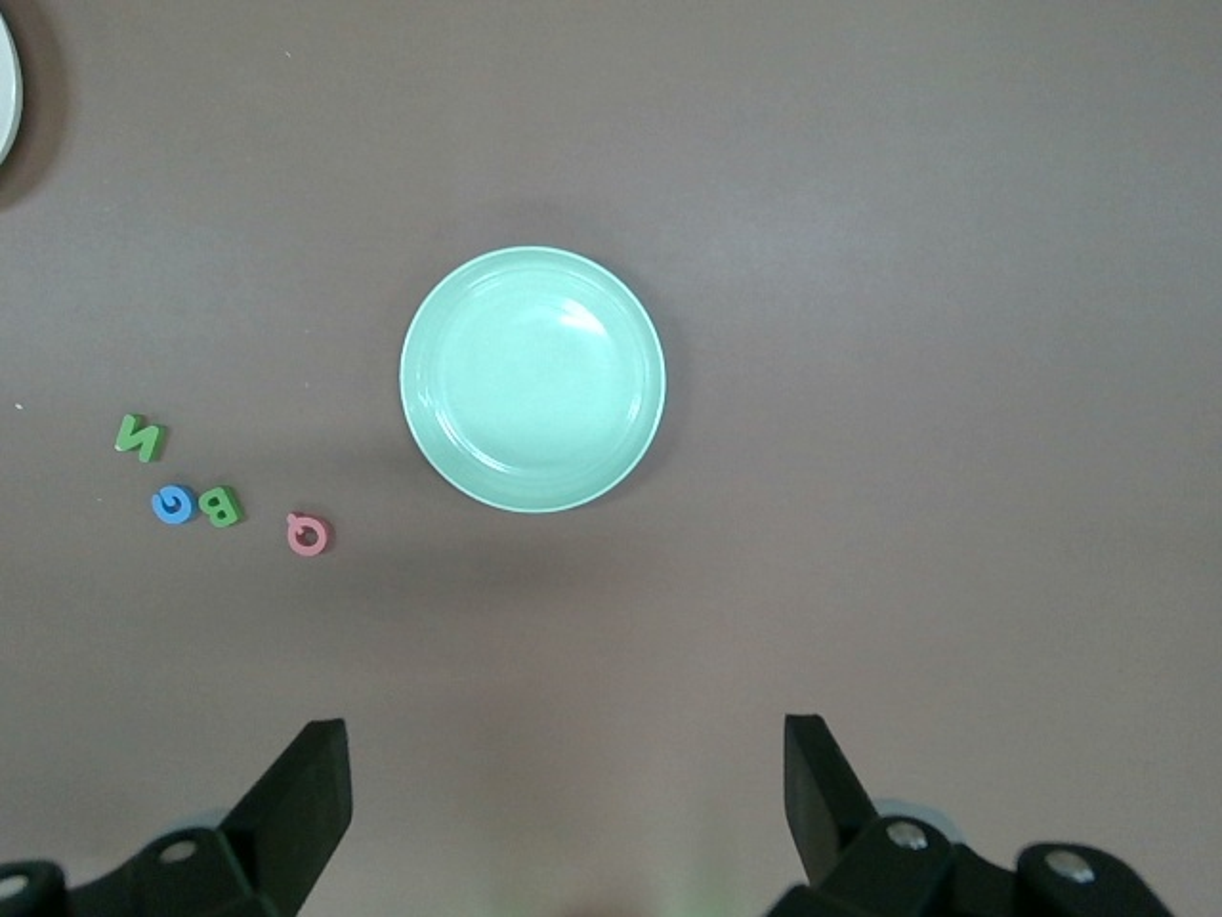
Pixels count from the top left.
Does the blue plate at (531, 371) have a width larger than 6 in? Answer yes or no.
Yes

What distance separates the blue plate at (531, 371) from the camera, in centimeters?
I'd say 57.0 cm.

